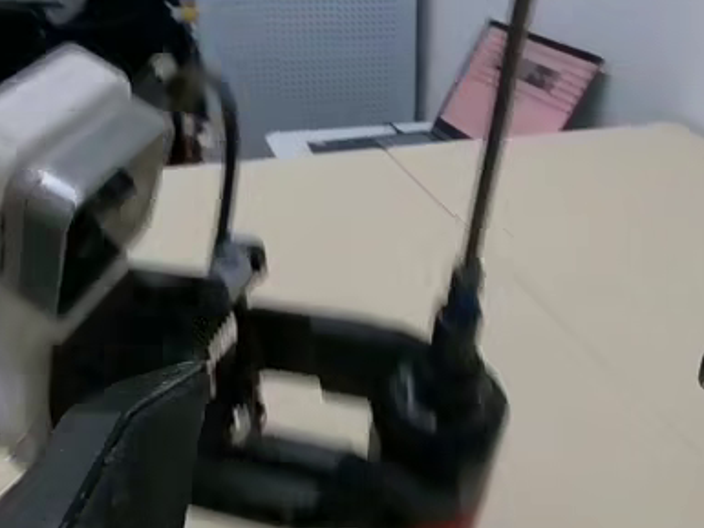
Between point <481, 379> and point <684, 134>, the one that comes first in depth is point <481, 379>.
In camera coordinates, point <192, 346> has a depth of 17.6 cm.
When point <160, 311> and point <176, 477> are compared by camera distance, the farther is point <160, 311>.
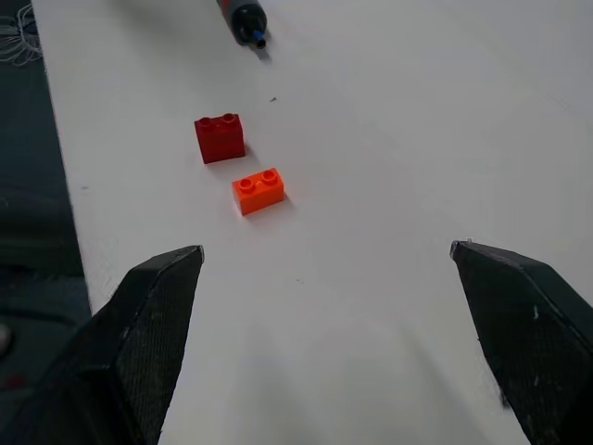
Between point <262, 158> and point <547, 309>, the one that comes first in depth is point <547, 309>.
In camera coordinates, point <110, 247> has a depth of 23.0 cm.
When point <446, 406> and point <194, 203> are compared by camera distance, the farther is point <194, 203>.
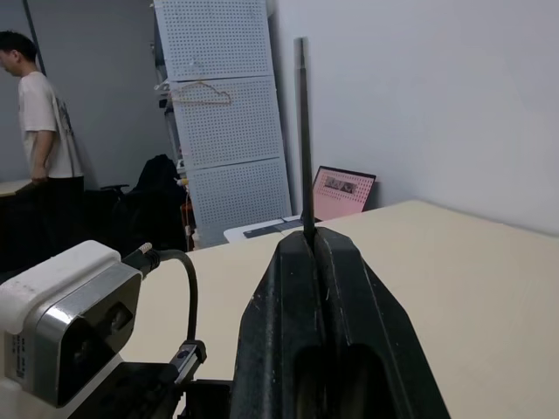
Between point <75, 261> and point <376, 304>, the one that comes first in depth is point <376, 304>.
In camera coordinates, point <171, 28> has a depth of 131.4 cm.
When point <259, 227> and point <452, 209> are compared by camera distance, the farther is point <259, 227>.
